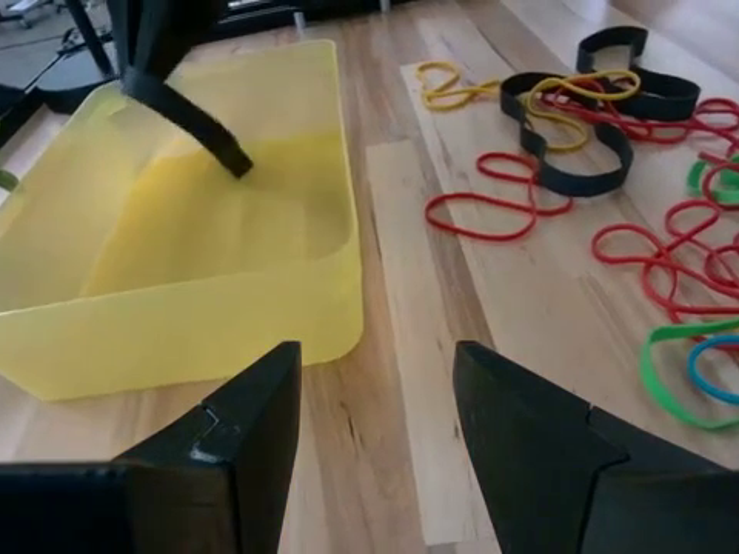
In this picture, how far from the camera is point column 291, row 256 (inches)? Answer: About 11.4 inches.
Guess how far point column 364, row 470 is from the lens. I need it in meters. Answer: Looks like 0.189 meters.
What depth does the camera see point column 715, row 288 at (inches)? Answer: Depth: 9.0 inches.
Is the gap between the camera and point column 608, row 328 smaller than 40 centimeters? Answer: Yes
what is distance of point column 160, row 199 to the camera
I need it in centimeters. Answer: About 36.0 centimeters from the camera.
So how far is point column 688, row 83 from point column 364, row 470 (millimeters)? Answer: My estimate is 329 millimeters.
